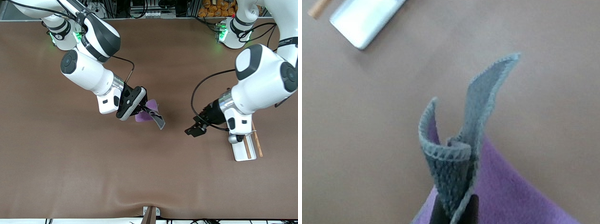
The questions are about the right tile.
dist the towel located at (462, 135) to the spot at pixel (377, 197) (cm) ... 39
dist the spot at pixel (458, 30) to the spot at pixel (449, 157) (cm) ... 41
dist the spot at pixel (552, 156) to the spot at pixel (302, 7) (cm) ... 56
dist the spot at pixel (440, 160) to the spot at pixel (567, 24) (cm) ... 37
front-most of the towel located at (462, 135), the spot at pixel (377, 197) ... towel located at (462, 135)
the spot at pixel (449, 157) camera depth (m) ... 0.16
